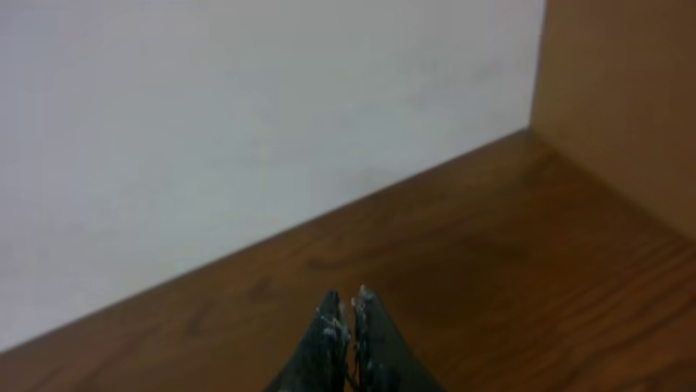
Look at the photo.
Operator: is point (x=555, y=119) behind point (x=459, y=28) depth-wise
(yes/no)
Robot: Yes.
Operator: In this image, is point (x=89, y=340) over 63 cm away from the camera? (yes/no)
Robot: No.
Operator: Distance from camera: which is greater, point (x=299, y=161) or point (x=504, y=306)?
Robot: Point (x=299, y=161).
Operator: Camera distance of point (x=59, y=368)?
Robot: About 43.1 cm.
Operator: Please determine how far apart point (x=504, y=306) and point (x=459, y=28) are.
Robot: About 31.4 cm.
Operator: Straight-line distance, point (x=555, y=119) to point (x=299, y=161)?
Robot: About 35.4 cm.
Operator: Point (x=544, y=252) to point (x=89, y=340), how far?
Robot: About 57.1 cm.
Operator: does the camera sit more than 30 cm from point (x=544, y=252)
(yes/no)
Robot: Yes.
